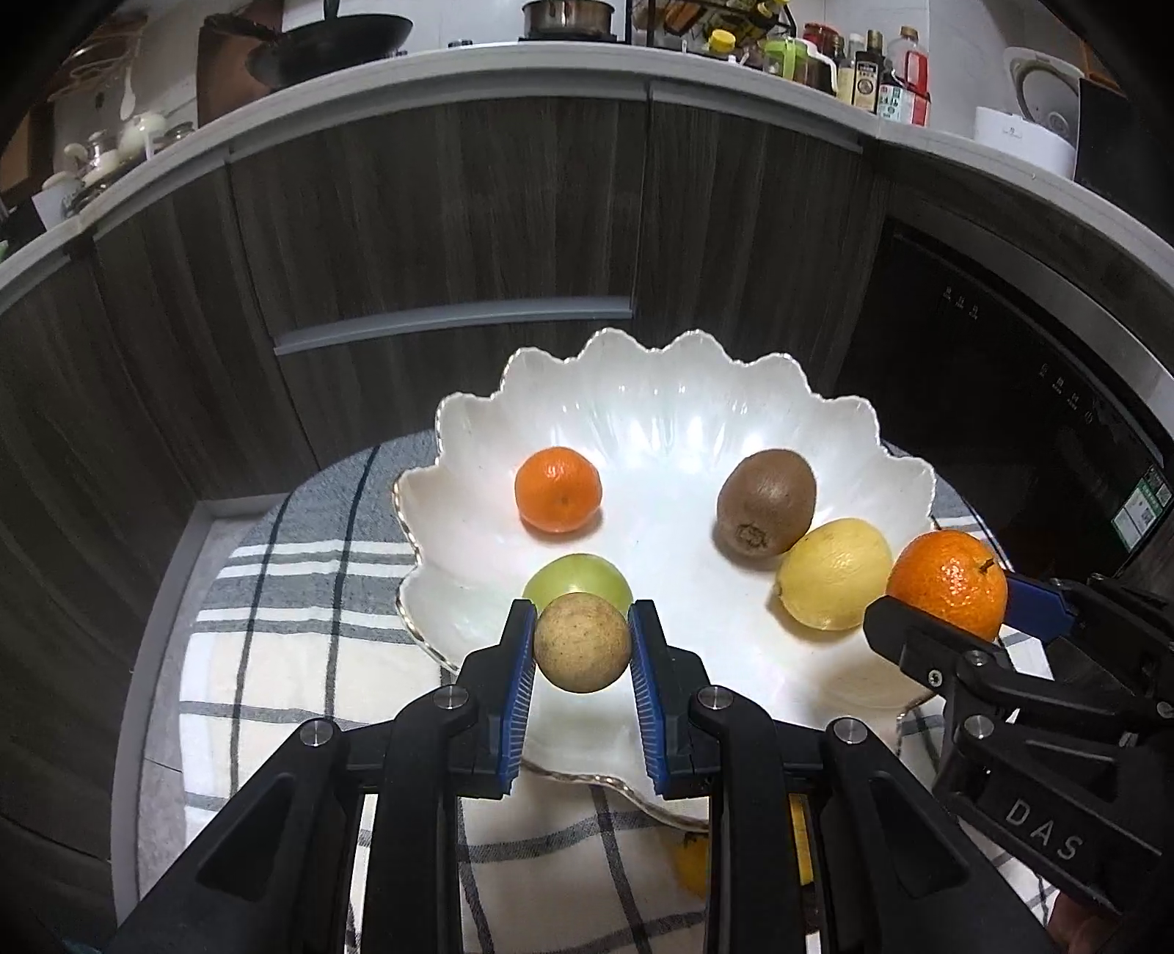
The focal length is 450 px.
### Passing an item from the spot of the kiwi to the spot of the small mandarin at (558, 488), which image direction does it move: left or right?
Left.

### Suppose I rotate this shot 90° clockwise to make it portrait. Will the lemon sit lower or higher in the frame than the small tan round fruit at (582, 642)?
Lower.

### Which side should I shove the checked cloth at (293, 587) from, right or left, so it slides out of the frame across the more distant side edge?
Left.

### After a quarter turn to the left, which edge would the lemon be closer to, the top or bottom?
Top.

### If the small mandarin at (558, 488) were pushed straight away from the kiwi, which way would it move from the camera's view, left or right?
Left.

